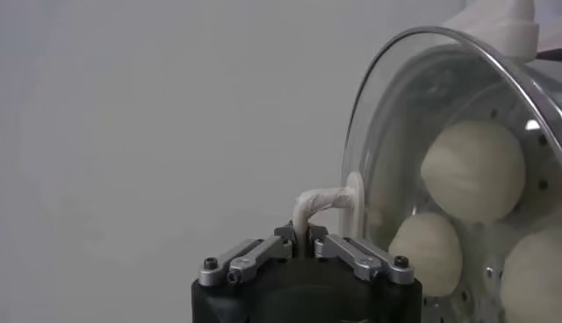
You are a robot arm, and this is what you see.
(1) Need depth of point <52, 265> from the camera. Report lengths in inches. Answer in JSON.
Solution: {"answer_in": 20.1}
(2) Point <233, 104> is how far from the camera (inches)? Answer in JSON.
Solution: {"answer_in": 19.8}
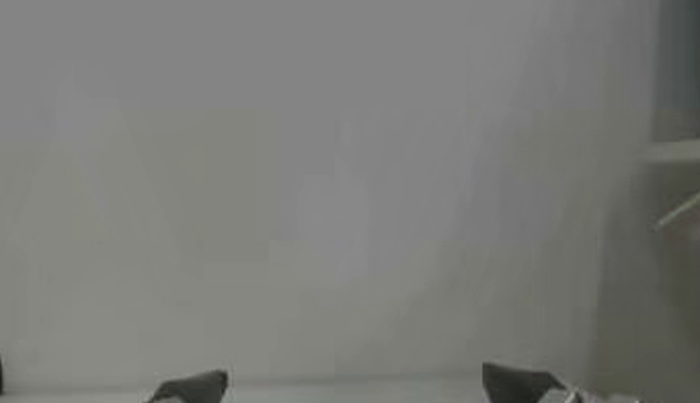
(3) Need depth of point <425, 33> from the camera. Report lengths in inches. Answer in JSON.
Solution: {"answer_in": 24.6}
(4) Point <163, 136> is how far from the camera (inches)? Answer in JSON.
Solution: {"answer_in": 22.7}
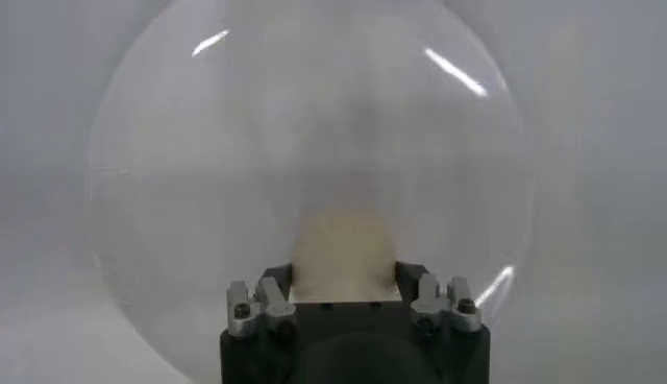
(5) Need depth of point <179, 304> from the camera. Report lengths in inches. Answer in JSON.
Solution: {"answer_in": 9.7}
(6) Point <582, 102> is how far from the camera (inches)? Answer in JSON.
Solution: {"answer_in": 11.5}
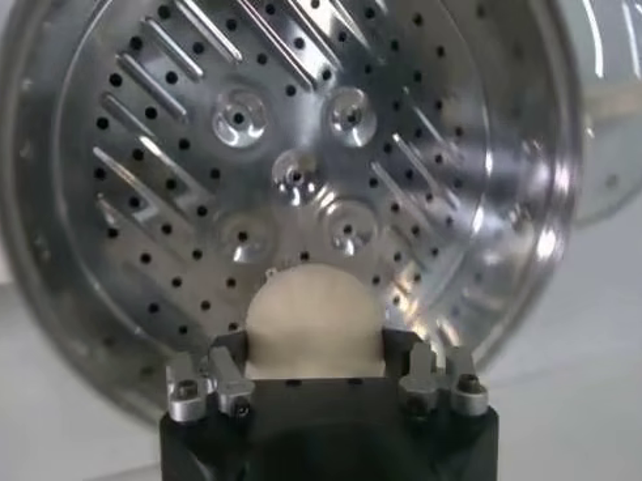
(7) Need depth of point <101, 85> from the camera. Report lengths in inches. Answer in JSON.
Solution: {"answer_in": 9.3}
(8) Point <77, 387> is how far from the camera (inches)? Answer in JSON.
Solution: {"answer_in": 16.6}
